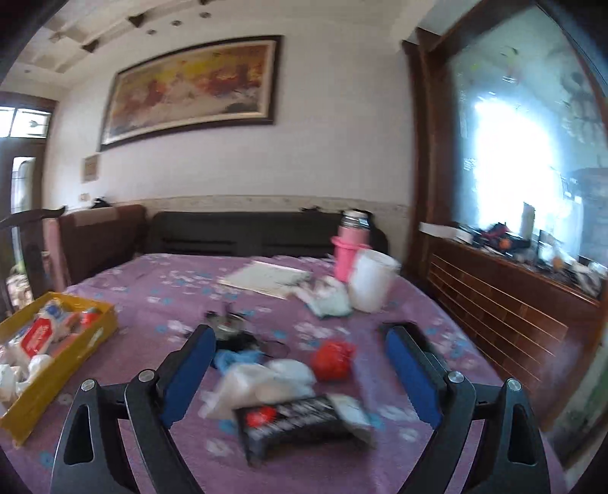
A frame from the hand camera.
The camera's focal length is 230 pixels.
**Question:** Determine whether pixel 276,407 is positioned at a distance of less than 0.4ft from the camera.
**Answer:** no

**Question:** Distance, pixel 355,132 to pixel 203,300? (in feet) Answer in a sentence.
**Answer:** The straight-line distance between pixel 355,132 and pixel 203,300 is 5.7ft.

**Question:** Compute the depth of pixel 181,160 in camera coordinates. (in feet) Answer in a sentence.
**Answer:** The z-distance from the camera to pixel 181,160 is 5.4ft.

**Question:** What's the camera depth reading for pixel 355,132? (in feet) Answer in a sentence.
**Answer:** The distance from the camera to pixel 355,132 comes out to 5.3ft.

